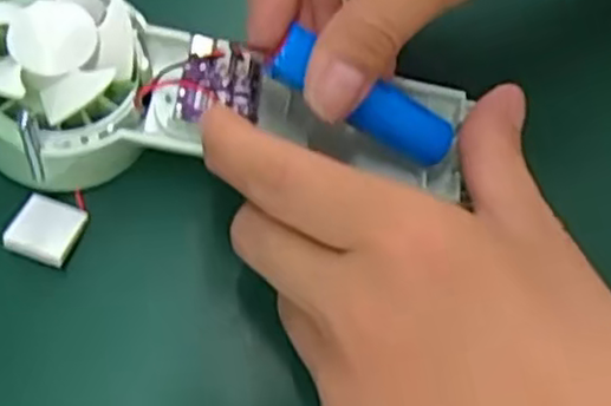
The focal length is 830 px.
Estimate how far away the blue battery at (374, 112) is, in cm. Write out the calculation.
Opposite edges: (278, 47), (448, 154)
Real size ≈ 6.3 cm
Apparent size = √((448 − 278)² + (154 − 47)²) = 201 px
Distance = focal length × real size ÷ apparent size = 830 × 6.3 ÷ 201 = 26.0 cm
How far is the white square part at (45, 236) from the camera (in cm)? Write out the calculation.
Opposite edges: (14, 215), (78, 241)
Real size ≈ 2.2 cm
Apparent size = √((78 − 14)² + (241 − 215)²) = 69 px
Distance = focal length × real size ÷ apparent size = 830 × 2.2 ÷ 69 = 26.5 cm
